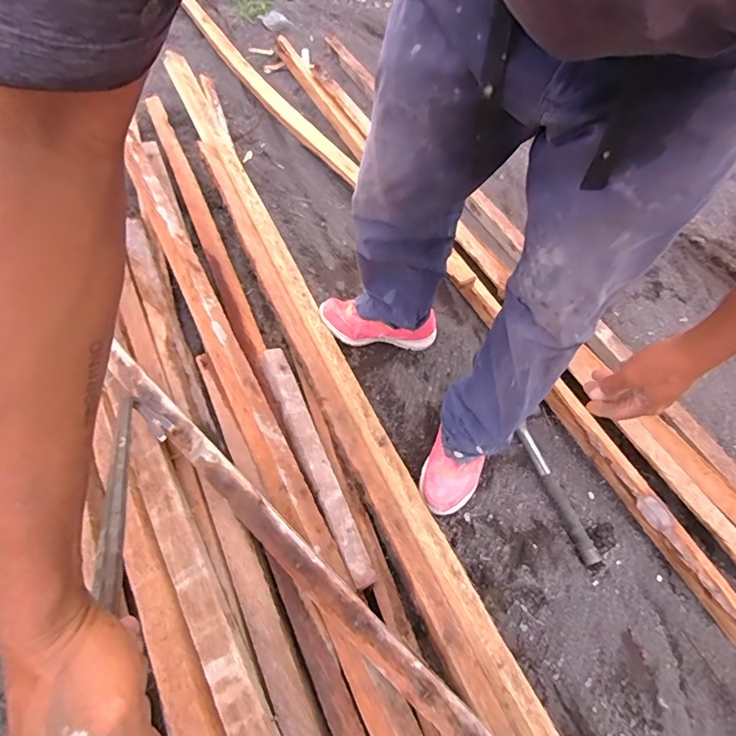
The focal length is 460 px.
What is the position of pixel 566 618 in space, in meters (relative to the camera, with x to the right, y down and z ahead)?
(0.339, 0.428, 0.796)

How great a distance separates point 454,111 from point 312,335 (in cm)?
54.4

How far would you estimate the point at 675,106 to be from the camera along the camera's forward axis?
40.9 centimetres

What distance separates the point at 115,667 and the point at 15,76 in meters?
0.285

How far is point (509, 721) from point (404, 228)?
2.455 feet

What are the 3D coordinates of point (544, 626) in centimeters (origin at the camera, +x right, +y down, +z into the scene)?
(30.1, 44.0, 79.1)

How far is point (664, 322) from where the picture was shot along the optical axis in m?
1.155

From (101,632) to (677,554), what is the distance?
0.906 m

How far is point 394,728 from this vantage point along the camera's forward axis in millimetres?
630

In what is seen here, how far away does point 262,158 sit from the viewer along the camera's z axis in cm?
141.5

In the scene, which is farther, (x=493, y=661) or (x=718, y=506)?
(x=718, y=506)

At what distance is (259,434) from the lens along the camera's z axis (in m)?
0.851

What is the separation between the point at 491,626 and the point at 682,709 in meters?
0.312

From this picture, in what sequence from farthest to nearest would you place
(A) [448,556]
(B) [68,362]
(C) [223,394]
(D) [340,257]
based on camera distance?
1. (D) [340,257]
2. (C) [223,394]
3. (A) [448,556]
4. (B) [68,362]

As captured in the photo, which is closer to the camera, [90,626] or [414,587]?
[90,626]

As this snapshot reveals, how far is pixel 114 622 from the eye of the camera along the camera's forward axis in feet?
0.880

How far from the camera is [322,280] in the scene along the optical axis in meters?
1.171

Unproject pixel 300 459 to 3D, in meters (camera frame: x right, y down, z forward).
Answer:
(-0.121, 0.165, 0.834)

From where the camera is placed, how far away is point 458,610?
75.6 cm

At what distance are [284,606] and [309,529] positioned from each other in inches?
4.69

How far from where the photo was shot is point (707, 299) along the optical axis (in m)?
1.169

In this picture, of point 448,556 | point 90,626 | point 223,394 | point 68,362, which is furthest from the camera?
point 223,394

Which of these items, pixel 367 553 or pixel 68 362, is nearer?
pixel 68 362
